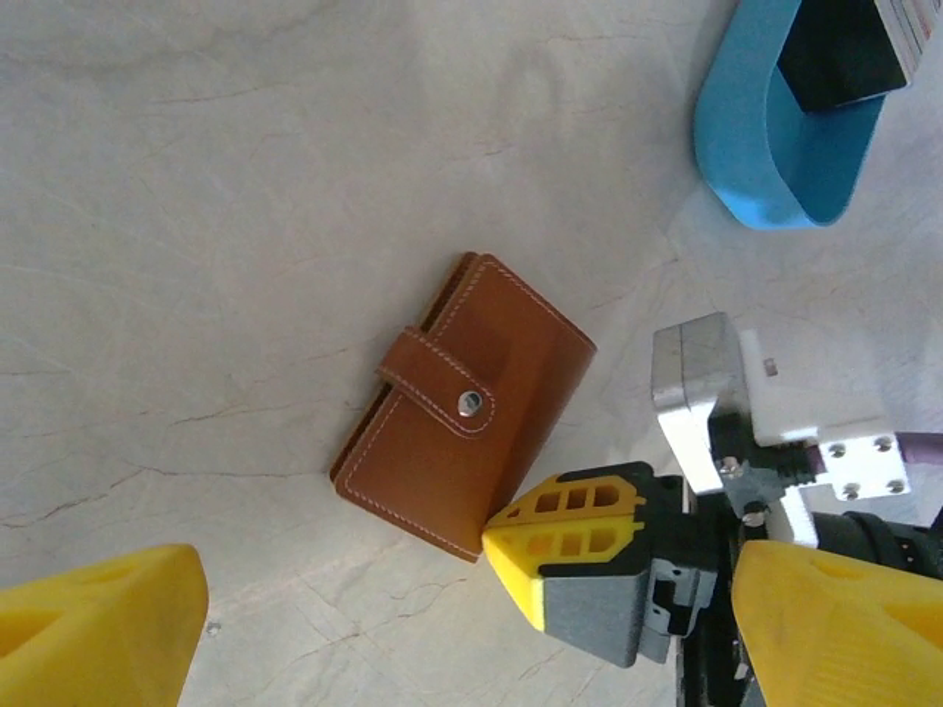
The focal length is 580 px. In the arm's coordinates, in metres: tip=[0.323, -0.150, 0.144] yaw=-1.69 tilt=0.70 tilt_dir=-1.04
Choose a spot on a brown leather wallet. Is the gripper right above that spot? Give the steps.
Brown leather wallet: pixel (479, 379)
Where the gripper would land: (258, 442)
Offset right in the image ≈ 0.076 m
Offset up in the image ≈ 0.018 m
Image right, in the arm's axes = (cos(yaw), sin(yaw)) = (cos(-1.69), sin(-1.69)) = (-0.119, -0.993)
Image up, in the arm's axes = (-sin(yaw), cos(yaw)) = (0.993, -0.119)
Move = offset right × image right + offset up × image up = 0.076 × (-0.119, -0.993) + 0.018 × (0.993, -0.119) = (0.009, -0.078) m
New position = tip + move = (0.323, -0.150) + (0.009, -0.078) = (0.332, -0.228) m
Distance to move = √(0.009² + (-0.078)²) = 0.079 m
Lined up (within 0.02 m)? 0.079 ≥ 0.02, so no
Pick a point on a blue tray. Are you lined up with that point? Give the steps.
Blue tray: pixel (755, 128)
Where the gripper would land: (258, 442)
Offset right in the image ≈ 0.216 m
Offset up in the image ≈ 0.131 m
Image right, in the arm's axes = (cos(yaw), sin(yaw)) = (cos(-1.69), sin(-1.69)) = (-0.119, -0.993)
Image up, in the arm's axes = (-sin(yaw), cos(yaw)) = (0.993, -0.119)
Move = offset right × image right + offset up × image up = 0.216 × (-0.119, -0.993) + 0.131 × (0.993, -0.119) = (0.104, -0.230) m
New position = tip + move = (0.323, -0.150) + (0.104, -0.230) = (0.427, -0.380) m
Distance to move = √(0.104² + (-0.230)²) = 0.252 m
Lined up (within 0.02 m)? 0.252 ≥ 0.02, so no
